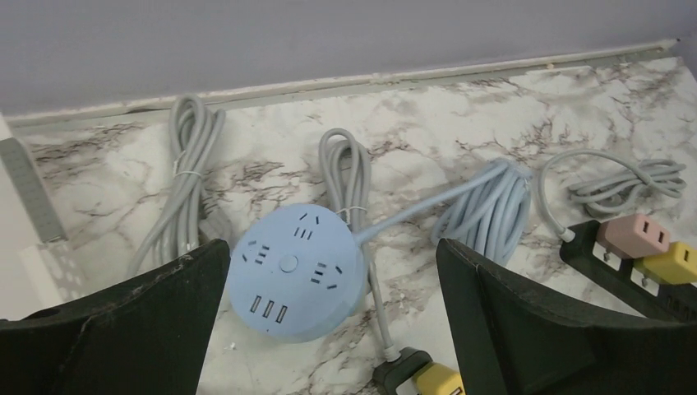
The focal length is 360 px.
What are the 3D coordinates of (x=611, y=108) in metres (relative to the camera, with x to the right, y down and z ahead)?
(0.368, -0.133, 0.500)

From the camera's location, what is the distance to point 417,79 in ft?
1.439

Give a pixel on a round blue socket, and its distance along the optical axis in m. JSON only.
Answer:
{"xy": [292, 272], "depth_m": 0.251}

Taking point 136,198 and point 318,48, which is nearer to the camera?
point 136,198

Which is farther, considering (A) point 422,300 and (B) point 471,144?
(B) point 471,144

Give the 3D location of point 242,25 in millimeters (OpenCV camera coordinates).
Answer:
(-96, -154, 309)

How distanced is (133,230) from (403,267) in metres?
0.252

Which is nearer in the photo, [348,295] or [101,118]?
[348,295]

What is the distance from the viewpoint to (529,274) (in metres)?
0.386

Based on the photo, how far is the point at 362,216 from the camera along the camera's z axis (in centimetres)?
32.5

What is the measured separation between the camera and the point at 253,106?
378 mm

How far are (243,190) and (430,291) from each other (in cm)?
21.0

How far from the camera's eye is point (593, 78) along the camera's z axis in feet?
1.678

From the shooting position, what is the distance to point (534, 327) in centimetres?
7.4

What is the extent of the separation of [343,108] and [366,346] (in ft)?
0.825

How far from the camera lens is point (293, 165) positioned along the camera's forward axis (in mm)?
367

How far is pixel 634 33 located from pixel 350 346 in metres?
0.618

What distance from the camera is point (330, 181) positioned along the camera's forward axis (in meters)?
0.338
